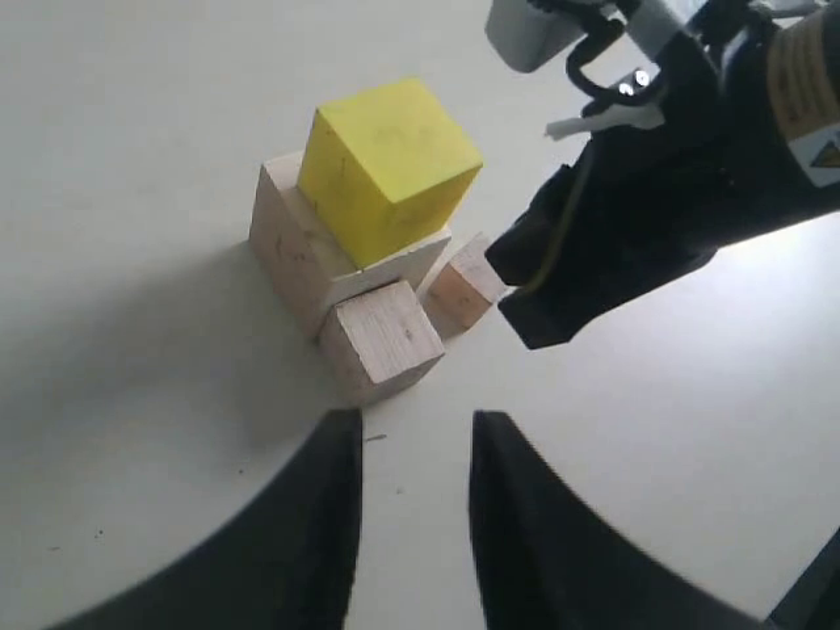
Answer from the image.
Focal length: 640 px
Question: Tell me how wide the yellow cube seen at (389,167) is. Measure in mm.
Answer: roughly 83 mm

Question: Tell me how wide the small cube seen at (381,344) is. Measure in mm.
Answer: roughly 61 mm

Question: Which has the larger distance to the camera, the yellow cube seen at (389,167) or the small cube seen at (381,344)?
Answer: the small cube

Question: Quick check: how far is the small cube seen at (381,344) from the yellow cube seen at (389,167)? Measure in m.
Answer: roughly 0.106 m

